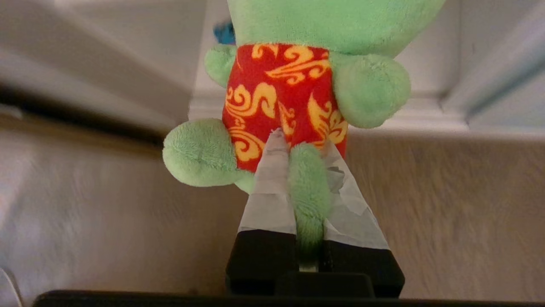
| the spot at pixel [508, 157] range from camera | 73.6 cm |
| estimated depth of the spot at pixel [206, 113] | 90.6 cm |
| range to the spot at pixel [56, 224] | 109.8 cm |
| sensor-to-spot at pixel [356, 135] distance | 84.6 cm |
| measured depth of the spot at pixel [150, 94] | 75.3 cm |
